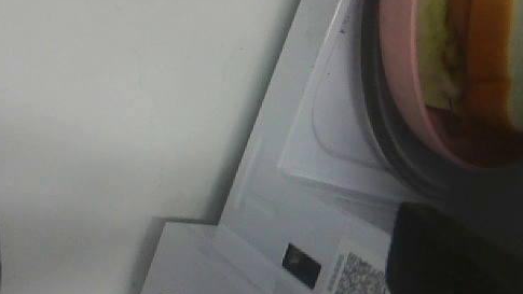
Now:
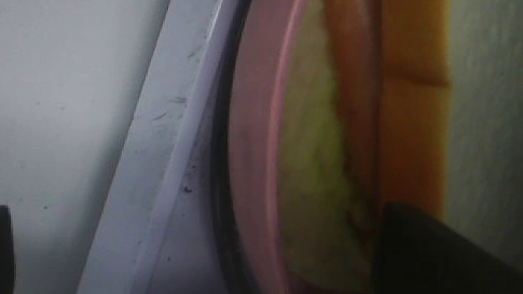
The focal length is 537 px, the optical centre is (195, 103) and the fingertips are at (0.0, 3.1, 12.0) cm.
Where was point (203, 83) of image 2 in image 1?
out of view
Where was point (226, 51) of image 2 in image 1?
out of view
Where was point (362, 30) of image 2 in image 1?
out of view
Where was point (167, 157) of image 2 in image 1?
[336, 5]
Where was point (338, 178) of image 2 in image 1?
[440, 26]
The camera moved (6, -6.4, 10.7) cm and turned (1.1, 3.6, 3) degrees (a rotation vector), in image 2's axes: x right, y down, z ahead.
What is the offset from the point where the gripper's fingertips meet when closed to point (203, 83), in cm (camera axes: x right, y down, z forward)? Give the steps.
Match in image 1: out of view, so can't triangulate
Estimated depth ≈ 17.0 cm
Right of the camera = (x − centre x) × depth / focal length = (203 − 195) × 17.0 / 537 = 0.3 cm
Down from the camera = (y − centre y) × depth / focal length = (83 − 103) × 17.0 / 537 = -0.6 cm
Offset = (right, down, depth) − fingertips = (0.3, -0.6, 17.0) − (0.0, 3.1, 12.0) = (0.3, -3.7, 5.0) cm
If I closed now, would that point be between the fingertips? no
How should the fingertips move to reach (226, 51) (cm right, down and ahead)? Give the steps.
Match in image 1: out of view, so can't triangulate
Estimated depth ≈ 17.4 cm
Right of the camera = (x − centre x) × depth / focal length = (226 − 195) × 17.4 / 537 = 1.0 cm
Down from the camera = (y − centre y) × depth / focal length = (51 − 103) × 17.4 / 537 = -1.7 cm
Offset = (right, down, depth) − fingertips = (1.0, -1.7, 17.4) − (0.0, 3.1, 12.0) = (1.0, -4.8, 5.4) cm
If I closed now, would that point be between the fingertips? no
